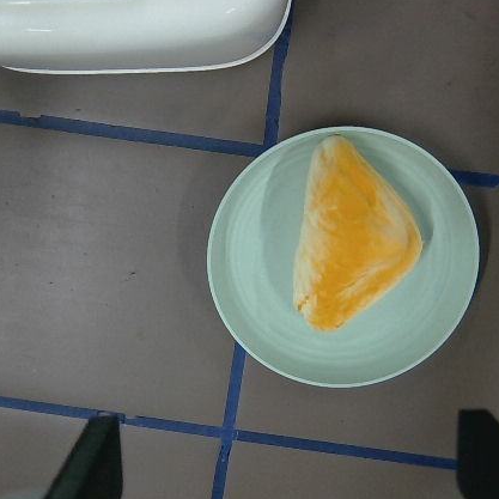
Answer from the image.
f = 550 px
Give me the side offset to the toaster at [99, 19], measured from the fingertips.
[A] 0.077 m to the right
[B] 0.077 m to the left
[B] 0.077 m to the left
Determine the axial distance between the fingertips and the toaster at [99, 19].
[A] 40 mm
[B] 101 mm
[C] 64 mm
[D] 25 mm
[B] 101 mm
